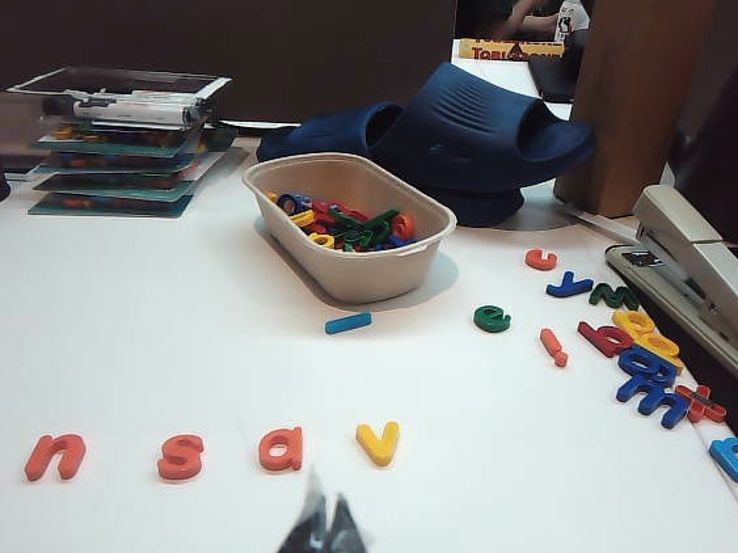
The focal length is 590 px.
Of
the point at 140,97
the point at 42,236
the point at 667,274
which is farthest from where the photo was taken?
the point at 140,97

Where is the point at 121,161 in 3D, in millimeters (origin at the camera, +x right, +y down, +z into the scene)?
(-222, -103, 544)

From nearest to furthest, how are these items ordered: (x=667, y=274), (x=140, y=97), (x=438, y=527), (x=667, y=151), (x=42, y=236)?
(x=438, y=527) < (x=667, y=274) < (x=42, y=236) < (x=667, y=151) < (x=140, y=97)

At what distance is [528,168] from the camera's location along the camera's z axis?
47.6 cm

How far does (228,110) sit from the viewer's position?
27.13 inches

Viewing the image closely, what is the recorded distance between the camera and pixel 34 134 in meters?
0.61

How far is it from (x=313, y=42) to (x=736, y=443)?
21.45 inches

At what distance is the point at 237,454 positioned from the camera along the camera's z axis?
293 mm

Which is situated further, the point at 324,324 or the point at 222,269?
the point at 222,269

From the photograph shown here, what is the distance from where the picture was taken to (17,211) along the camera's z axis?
20.68 inches

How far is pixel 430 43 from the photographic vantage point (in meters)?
0.65

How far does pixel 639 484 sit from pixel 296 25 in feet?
1.81

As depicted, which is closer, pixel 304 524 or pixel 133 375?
pixel 304 524

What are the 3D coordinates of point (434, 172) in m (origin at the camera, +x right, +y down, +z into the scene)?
(0.055, -0.088, 0.501)

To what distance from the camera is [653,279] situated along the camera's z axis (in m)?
0.42

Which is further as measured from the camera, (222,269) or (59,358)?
(222,269)

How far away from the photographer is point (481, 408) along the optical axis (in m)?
0.32

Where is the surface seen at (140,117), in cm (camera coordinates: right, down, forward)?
(-20.7, -14.4, 55.0)

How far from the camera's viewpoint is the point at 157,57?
660mm

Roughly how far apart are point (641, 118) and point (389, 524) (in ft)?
1.32

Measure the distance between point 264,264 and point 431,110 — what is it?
0.616 feet

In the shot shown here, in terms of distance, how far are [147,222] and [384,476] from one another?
334 mm

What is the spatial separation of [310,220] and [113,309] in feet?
0.52
